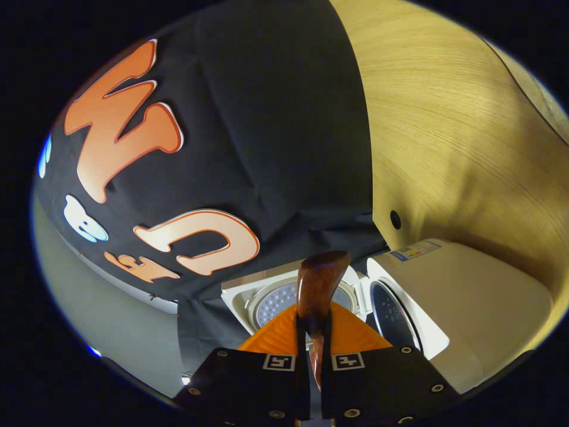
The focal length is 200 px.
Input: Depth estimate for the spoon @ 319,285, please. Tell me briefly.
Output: Maybe 9.4 centimetres.
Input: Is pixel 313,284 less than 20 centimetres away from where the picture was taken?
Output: yes
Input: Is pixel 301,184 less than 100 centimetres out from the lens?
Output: yes
